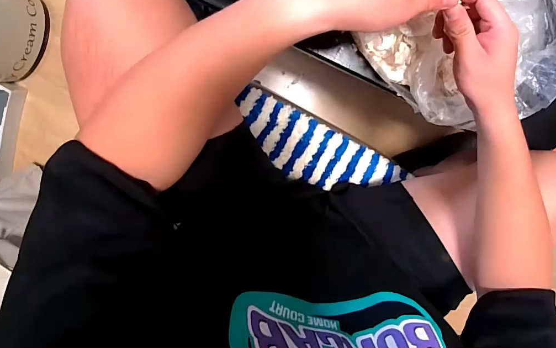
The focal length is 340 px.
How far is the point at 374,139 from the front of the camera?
2.703 feet

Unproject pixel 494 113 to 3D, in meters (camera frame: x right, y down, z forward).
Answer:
(0.189, -0.053, 0.252)

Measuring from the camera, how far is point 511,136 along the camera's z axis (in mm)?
256

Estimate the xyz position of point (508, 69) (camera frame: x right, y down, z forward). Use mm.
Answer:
(194, -90, 231)

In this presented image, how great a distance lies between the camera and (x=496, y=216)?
0.286m

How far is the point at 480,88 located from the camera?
9.74 inches

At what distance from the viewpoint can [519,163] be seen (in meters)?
0.266

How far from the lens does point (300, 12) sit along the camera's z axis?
0.648 ft

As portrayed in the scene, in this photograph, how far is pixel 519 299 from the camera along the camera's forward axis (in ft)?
0.908

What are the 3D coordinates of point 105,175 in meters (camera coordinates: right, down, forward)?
(-0.124, 0.002, 0.220)

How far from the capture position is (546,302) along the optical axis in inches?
10.46

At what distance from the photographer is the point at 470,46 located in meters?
0.234
